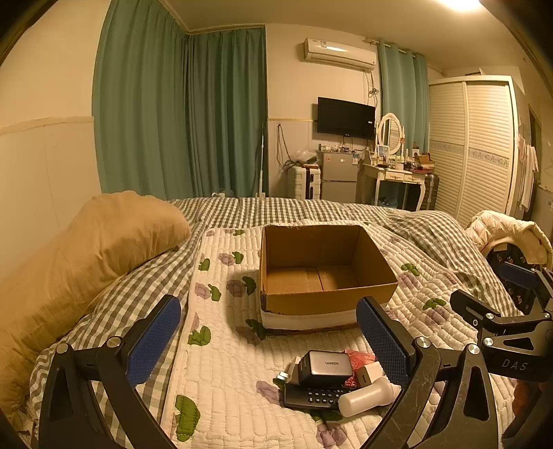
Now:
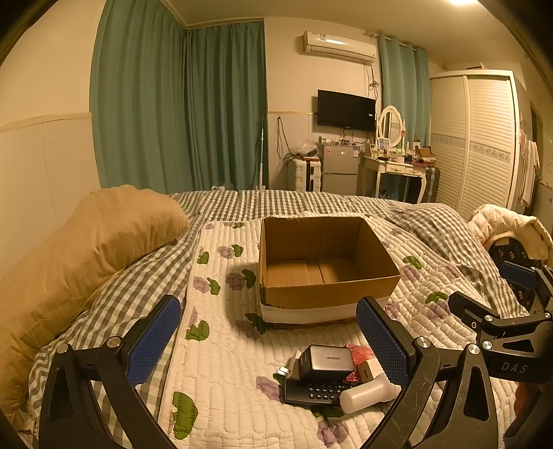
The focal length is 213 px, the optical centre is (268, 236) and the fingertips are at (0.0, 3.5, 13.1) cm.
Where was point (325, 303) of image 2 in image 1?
[324, 309]
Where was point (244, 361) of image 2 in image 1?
[244, 366]
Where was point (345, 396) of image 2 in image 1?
[344, 400]
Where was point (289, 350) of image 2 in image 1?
[289, 355]
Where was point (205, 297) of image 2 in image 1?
[207, 303]
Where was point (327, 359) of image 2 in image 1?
[326, 364]
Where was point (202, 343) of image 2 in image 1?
[204, 348]
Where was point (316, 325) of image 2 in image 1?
[315, 331]
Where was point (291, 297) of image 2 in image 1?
[290, 303]
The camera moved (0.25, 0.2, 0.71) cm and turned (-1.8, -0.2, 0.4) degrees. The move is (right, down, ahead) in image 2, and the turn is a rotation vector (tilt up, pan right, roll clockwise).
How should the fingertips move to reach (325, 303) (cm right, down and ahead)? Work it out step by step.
Match in image 1: (324, 309)
Lens distortion: small
With the camera's turn undone = (324, 309) rotated by (1.8, 0.2, -0.4) degrees = (325, 301)
Parallax in y = 301 - 303 = -2 px, too small to triangulate
Depth: about 28.9 cm
Right of the camera: about 8.3 cm
Down from the camera: about 9.7 cm
Offset = (right, down, depth) - fingertips = (8.3, 9.7, 28.9) - (0.0, 3.5, 13.1) = (8.3, 6.2, 15.8) cm
Between the fingers? no
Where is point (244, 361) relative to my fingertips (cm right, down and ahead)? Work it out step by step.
Match in image 1: (244, 366)
Lens distortion: too large to triangulate
Depth: about 24.7 cm
Right of the camera: about -3.2 cm
Down from the camera: about 16.6 cm
Offset = (right, down, depth) - fingertips = (-3.2, 16.6, 24.7) - (0.0, 3.5, 13.1) = (-3.2, 13.1, 11.6) cm
Between the fingers? no
